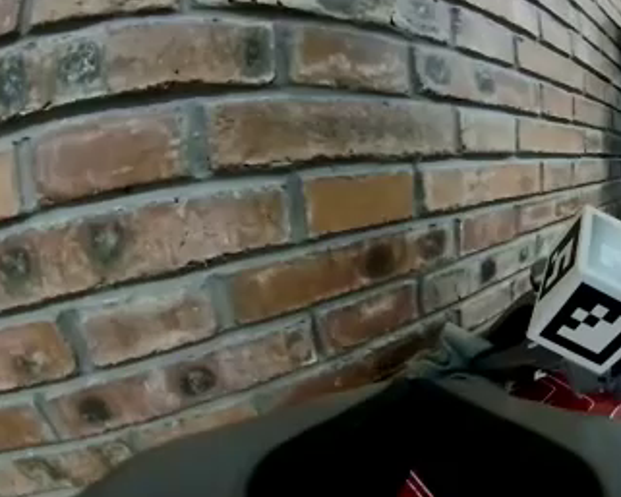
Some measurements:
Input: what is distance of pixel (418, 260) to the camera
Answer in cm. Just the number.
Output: 28.8
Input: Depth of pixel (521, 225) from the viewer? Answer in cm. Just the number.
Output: 33.9
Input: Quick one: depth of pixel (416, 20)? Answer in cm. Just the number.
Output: 22.4
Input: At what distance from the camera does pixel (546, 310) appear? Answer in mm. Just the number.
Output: 137
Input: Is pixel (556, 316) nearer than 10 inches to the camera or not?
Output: Yes
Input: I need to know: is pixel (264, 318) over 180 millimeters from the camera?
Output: Yes
